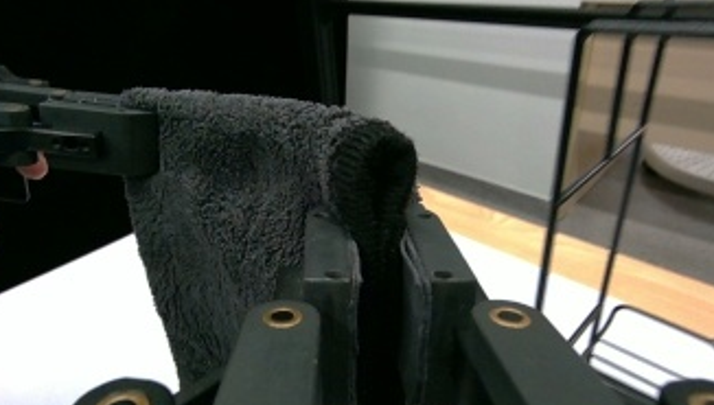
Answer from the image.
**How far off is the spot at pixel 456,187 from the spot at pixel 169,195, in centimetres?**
155.4cm.

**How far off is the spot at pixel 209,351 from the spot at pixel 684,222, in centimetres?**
176.1cm.

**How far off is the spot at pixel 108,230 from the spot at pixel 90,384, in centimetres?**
121.8cm.

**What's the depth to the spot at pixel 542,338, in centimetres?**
6.6cm.

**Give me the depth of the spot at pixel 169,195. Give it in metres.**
0.169m.

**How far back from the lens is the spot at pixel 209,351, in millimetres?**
169mm.

